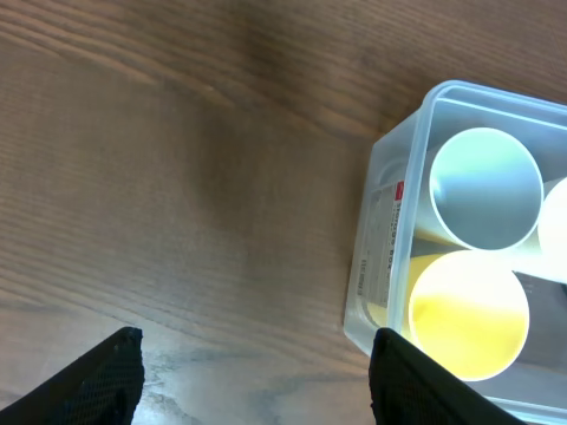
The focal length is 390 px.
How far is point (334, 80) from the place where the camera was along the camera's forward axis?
1.057 ft

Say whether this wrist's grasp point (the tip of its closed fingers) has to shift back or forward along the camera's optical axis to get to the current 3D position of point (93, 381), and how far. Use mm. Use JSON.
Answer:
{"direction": "back", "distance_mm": 29}

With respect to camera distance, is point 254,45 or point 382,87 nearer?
point 254,45

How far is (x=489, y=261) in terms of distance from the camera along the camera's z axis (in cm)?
23.5

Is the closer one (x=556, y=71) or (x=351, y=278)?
(x=351, y=278)

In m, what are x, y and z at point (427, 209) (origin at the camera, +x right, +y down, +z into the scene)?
(0.081, -0.002, 0.225)

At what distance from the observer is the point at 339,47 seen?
32.5 cm

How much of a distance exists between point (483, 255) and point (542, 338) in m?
0.172

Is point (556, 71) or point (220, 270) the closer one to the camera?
point (220, 270)

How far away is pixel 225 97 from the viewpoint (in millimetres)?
301

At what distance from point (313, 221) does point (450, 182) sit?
4.19 inches

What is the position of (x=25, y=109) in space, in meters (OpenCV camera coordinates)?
(-0.191, -0.077, 0.267)

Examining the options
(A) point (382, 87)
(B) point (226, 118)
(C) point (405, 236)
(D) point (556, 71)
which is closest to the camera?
(C) point (405, 236)

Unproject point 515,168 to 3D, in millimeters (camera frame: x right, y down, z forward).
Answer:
(142, -27, 248)

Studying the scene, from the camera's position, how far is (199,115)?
11.64 inches

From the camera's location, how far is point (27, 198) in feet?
0.864

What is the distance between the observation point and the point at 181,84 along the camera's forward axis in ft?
0.965

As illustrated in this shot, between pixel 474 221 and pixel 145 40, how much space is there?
0.272 metres

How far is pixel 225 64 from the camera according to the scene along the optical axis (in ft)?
0.994

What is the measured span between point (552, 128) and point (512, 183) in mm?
44

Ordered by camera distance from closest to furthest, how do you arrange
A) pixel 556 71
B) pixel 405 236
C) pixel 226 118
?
pixel 405 236
pixel 226 118
pixel 556 71

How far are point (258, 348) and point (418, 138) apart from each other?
18.8cm

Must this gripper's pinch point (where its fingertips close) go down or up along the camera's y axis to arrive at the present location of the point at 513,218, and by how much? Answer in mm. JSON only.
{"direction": "up", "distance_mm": 30}

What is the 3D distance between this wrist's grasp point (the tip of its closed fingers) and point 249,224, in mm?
206

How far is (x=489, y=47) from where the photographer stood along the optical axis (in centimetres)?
35.6

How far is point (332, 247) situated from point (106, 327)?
18.2 cm

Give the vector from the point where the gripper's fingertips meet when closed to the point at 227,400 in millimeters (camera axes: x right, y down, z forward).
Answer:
(-33, 108, 191)
